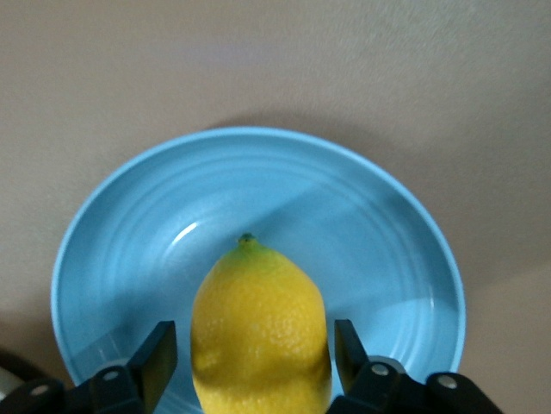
Locate a lemon and estimate the distance from the camera (millimeters).
(259,327), 125 mm

What's the distance to the point at (364,268) from the camera position? [millimeters] A rough figure will do.
168 mm

Compute the depth of the point at (238,136) in camera coordinates. [millimeters] A rough figure will do.
138 mm

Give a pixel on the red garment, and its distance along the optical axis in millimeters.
I don't see a red garment.

